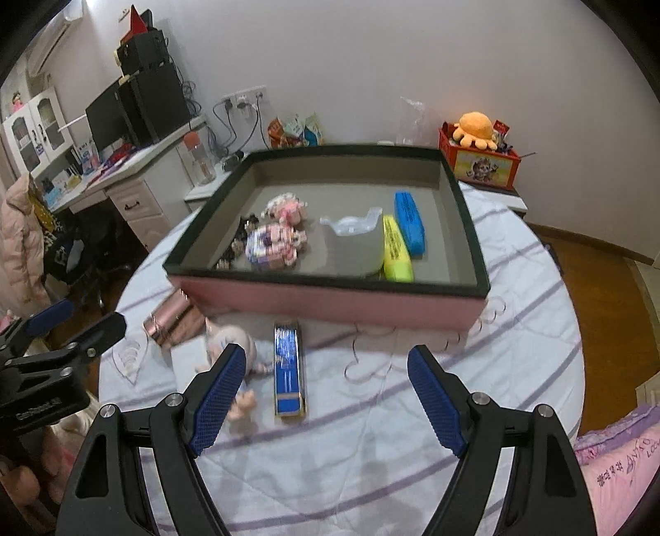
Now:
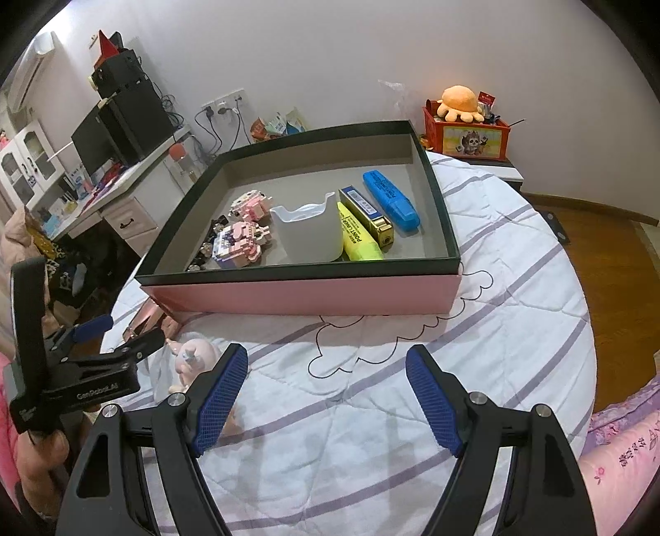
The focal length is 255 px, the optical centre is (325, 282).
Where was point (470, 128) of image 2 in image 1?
[483, 155]
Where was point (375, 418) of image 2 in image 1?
[406, 420]
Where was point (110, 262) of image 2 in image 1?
[108, 242]
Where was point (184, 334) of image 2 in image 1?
[210, 329]
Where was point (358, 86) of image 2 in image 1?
[379, 100]
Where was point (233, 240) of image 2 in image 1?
[270, 242]
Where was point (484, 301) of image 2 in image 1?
[497, 324]
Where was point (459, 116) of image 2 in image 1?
[473, 142]
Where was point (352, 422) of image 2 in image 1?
[385, 423]
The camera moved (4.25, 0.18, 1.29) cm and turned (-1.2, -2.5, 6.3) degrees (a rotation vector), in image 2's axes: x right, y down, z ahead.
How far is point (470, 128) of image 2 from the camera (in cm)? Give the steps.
In image 1: (483, 155)
Lens distortion: too large to triangulate
Depth by eye ≈ 70.6 cm
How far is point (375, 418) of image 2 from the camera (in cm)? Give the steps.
In image 1: (406, 420)
Lens distortion: too large to triangulate
Depth by eye ≈ 14.4 cm
